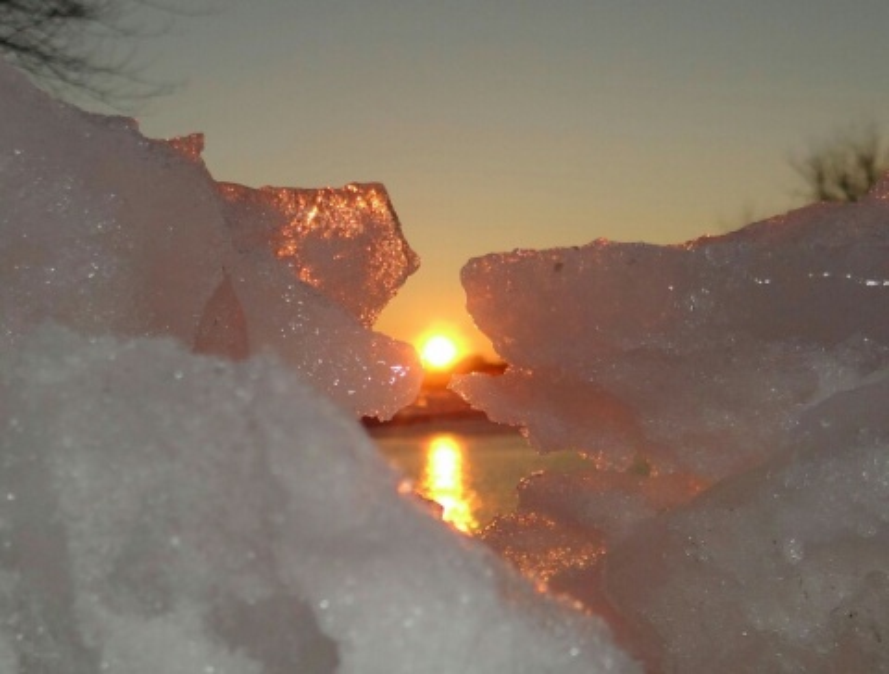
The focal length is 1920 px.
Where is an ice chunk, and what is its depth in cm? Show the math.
Pixel: (330, 239)
Edge pixels: (221, 186), (406, 276)
Span in pixels = sqrt((406 - 221)^2 + (276 - 186)^2) = 206 px
Actual span ≈ 12.0 cm
Depth = focal length * actual span / span in pixels = 1920 * 12.0 / 206 = 111.8 cm
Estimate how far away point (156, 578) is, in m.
0.909
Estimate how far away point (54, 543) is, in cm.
91.7
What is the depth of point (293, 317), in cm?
103.0
